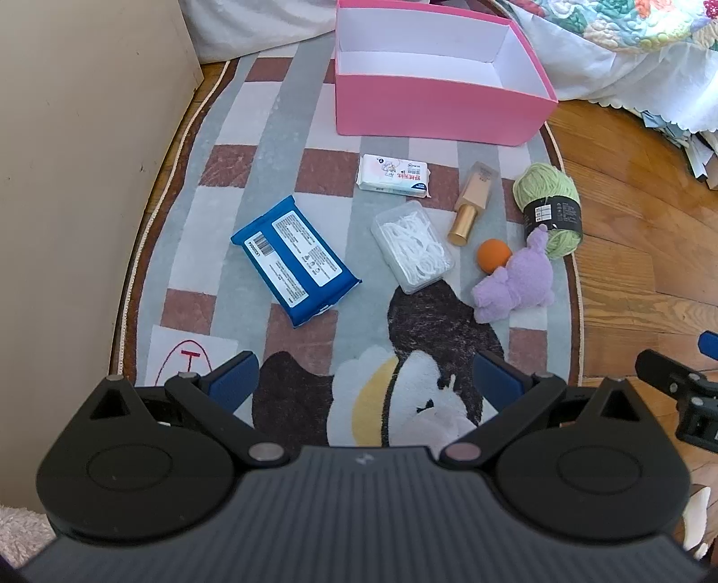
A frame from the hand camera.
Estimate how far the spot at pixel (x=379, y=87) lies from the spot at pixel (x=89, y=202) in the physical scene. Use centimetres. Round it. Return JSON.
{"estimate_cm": 33}

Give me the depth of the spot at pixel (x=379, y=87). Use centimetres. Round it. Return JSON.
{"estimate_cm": 32}

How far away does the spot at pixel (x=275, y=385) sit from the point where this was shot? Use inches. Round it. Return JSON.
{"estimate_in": 12}

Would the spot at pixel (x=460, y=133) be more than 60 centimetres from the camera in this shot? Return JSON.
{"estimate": false}

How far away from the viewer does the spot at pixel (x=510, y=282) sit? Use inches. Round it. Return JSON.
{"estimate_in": 12}

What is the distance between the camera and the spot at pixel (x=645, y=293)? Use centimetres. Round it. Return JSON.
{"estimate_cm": 38}

